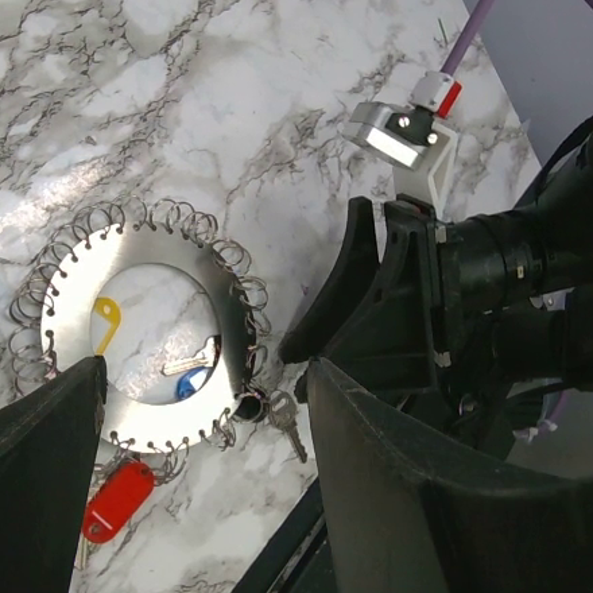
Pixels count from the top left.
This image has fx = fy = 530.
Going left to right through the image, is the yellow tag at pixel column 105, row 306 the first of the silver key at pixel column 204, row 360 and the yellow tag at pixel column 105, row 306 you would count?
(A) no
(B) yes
(B)
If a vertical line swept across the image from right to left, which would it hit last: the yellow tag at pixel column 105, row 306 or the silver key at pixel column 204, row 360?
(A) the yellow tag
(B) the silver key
(A)
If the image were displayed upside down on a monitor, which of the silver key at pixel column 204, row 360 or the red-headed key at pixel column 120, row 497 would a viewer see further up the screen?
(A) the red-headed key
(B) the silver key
(A)
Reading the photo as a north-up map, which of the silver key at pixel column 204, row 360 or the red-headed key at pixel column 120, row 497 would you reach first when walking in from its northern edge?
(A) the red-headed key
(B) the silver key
(B)
